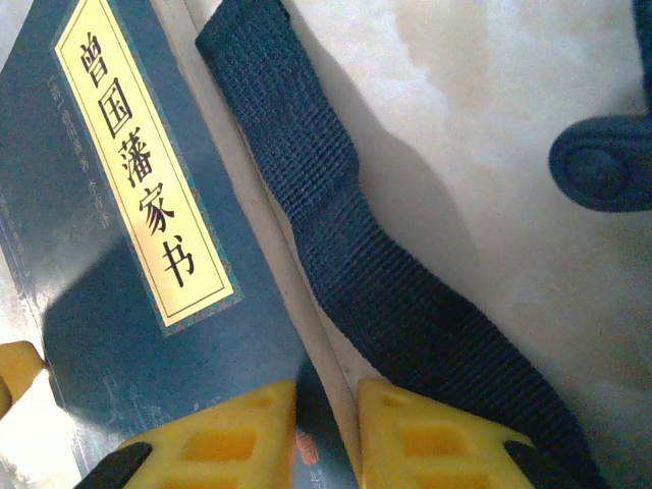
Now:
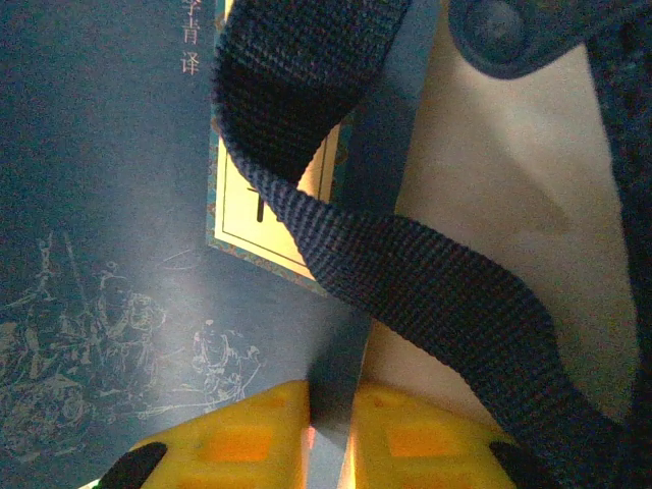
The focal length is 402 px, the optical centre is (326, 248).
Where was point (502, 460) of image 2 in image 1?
on the gripper
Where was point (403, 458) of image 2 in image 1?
on the gripper
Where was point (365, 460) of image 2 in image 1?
on the gripper
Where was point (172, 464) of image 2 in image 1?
on the gripper
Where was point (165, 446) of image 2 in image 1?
on the gripper
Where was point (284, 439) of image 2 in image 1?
on the gripper
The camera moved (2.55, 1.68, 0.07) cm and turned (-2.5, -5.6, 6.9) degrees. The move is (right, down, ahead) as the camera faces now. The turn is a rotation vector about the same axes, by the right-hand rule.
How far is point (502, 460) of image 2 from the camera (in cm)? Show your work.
In image 1: it moves with the camera, so can't triangulate
Depth by eye ≈ 5.9 cm
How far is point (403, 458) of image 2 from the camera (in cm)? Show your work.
In image 1: it moves with the camera, so can't triangulate
Depth by eye ≈ 6.0 cm
